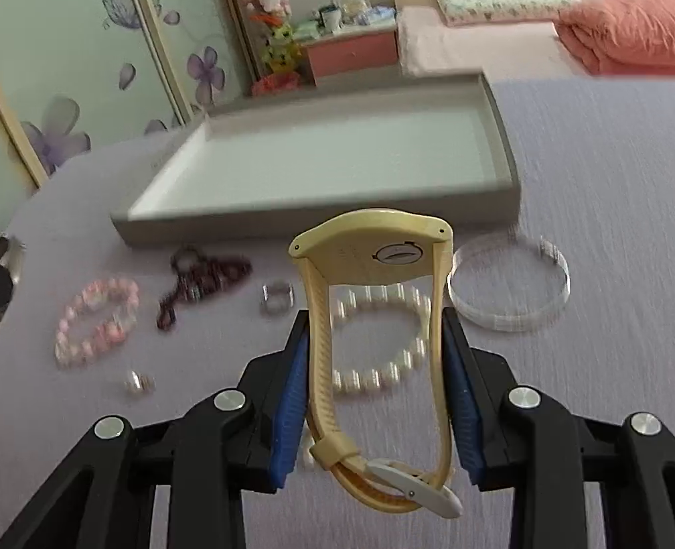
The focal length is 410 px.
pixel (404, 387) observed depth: 203mm
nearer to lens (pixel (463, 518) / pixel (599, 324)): pixel (463, 518)
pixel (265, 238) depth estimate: 308mm
